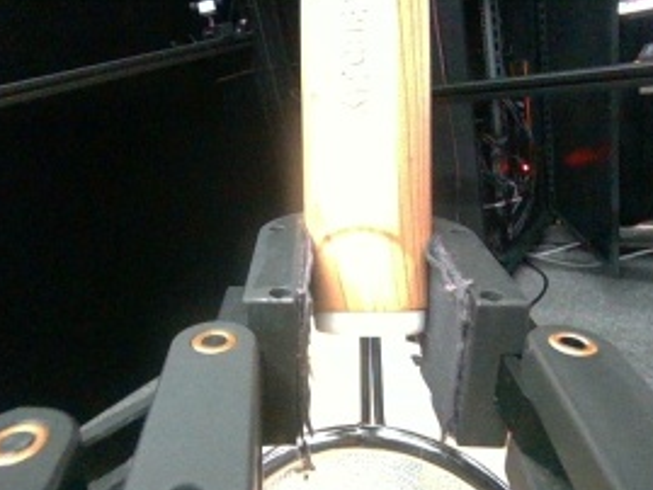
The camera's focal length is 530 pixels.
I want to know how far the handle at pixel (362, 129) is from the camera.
96 millimeters
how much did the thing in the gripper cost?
Can't tell from a photo.
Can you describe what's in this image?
A robot gripper with dark grey fingers is holding a wooden handle attached to a round metal mesh strainer, with dark panels and some cables in the background.
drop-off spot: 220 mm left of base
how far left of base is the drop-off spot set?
220 mm
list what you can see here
gripper fingers, wooden handle, wire mesh strainer, cables, red light, carpet
